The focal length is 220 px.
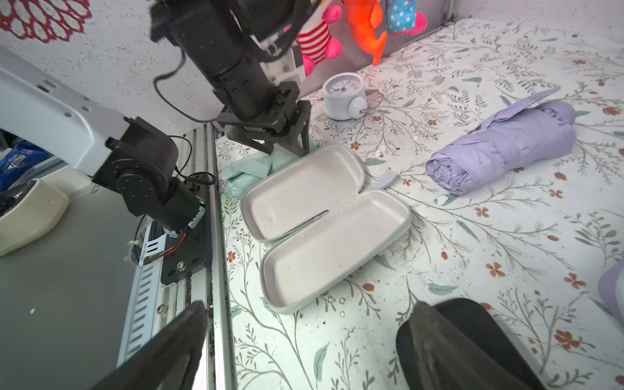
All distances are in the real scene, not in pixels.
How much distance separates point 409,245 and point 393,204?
48 mm

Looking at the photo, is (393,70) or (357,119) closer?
(357,119)

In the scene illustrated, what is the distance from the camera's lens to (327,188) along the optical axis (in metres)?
0.321

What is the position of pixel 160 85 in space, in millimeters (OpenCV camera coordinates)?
(-348, -229, 509)

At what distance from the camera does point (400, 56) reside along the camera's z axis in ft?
1.728

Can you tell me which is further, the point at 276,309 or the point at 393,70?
the point at 393,70

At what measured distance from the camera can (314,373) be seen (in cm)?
19.8

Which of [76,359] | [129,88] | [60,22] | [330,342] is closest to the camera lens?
[330,342]

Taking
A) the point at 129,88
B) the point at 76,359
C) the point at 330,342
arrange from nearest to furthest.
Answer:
1. the point at 330,342
2. the point at 76,359
3. the point at 129,88

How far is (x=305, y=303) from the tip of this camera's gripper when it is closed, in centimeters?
13.8

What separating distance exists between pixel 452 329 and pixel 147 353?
100mm

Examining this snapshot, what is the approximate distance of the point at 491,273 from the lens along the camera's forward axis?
20.8 cm

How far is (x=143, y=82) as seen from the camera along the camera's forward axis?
19.45 inches

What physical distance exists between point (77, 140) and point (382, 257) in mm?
331

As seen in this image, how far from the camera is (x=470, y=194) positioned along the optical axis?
26.3cm

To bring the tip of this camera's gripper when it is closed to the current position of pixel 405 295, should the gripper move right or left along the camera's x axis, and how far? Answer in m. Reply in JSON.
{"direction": "right", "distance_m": 0.095}

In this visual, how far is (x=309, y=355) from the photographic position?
208mm

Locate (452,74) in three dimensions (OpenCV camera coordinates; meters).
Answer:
(0.281, -0.212, 0.425)

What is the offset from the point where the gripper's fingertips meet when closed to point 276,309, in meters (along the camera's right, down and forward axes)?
(-0.034, 0.061, 0.125)

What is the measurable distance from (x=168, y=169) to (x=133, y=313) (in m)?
0.184

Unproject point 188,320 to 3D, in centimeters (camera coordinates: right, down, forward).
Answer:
(-4.6, 4.6, 8.2)

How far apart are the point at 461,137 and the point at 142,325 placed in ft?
1.472

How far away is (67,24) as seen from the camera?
400mm

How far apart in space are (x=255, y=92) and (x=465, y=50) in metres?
0.491

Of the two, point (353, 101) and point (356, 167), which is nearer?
point (356, 167)

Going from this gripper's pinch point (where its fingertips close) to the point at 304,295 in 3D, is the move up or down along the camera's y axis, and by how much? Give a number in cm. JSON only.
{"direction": "down", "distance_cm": 5.3}

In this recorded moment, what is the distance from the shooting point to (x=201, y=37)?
0.188 metres
